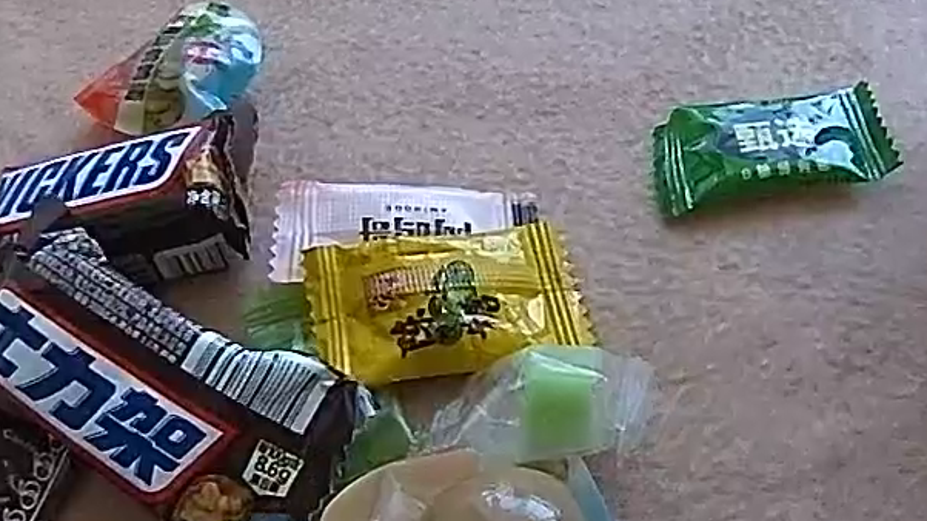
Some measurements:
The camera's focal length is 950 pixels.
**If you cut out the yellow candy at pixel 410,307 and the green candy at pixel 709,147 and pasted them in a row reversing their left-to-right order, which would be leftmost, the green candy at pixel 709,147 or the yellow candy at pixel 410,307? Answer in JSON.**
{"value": "the green candy"}

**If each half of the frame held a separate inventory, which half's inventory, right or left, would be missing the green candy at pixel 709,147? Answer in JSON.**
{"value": "left"}

